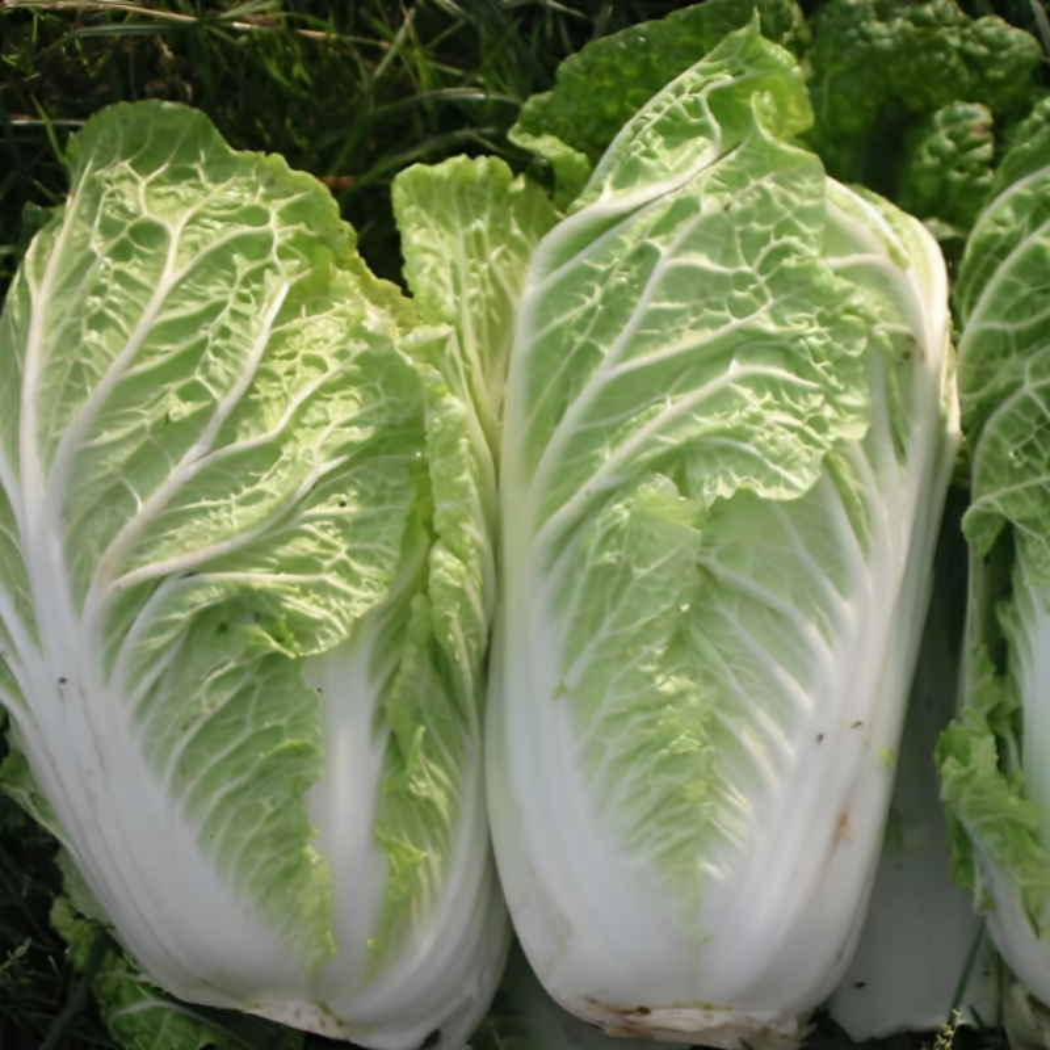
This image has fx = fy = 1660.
[INFO] viewer distance to the crinkled green leaf seen at 470,261: 51.0 cm.
